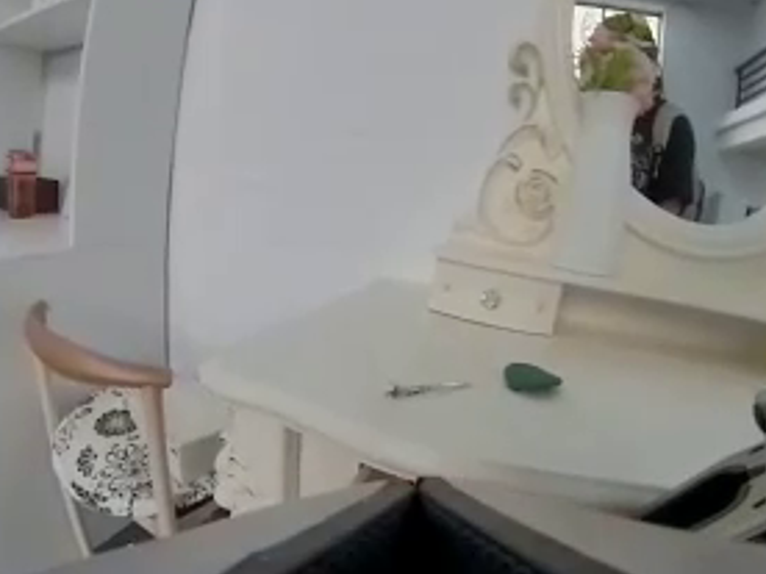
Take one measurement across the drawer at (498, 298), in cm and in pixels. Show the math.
Real size ≈ 16.8 cm
Opposite edges: (434, 287), (557, 310)
Size in pixels = √((557 - 434)² + (310 - 287)²) = 125 px
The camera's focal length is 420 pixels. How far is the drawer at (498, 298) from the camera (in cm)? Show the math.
Distance from the camera = focal length · real size / size in pixels = 420 · 16.8 / 125 = 56.4 cm
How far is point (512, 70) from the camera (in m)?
0.598
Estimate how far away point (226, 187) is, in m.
0.830
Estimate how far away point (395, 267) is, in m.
0.731
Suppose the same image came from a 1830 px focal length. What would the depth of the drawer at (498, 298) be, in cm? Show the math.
Distance from the camera = focal length · real size / size in pixels = 1830 · 16.8 / 125 = 246.0 cm
